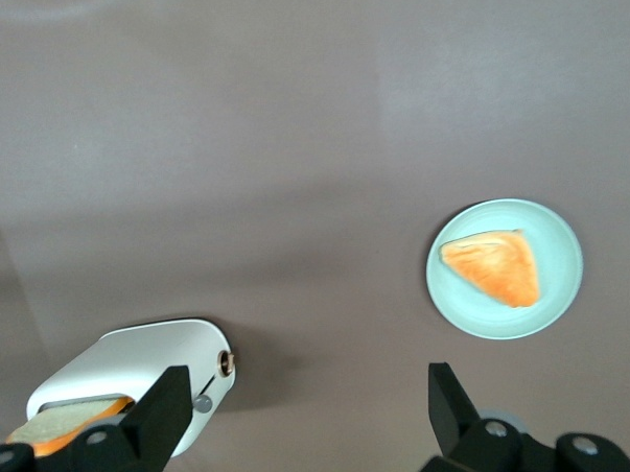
After a 60cm push forward along its pointing axis, is the end effector still shy of the grey button at pixel (203,402)? -> no
My fingers vs the grey button at pixel (203,402): how far apart, left to right in centimeters? -> The TCP must translate sideways to align with the grey button at pixel (203,402), by 16.1cm left.
For the hand to aim right at the grey button at pixel (203,402), up or down according to its camera? -> In image space, the end effector points at the grey button at pixel (203,402) after moving down.
